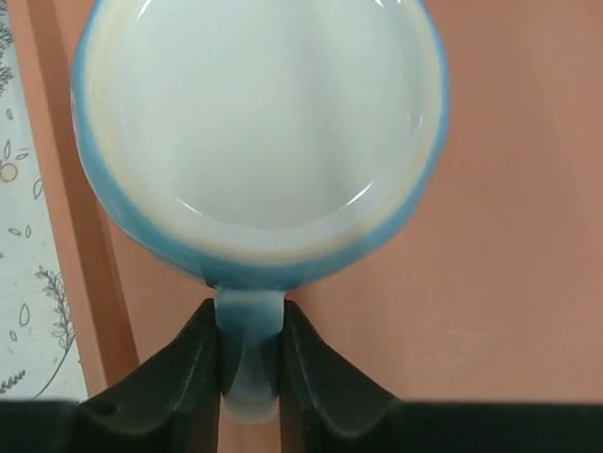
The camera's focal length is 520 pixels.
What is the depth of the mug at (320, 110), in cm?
10.9
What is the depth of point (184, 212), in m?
0.103
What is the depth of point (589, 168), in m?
0.194
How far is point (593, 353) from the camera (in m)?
0.189
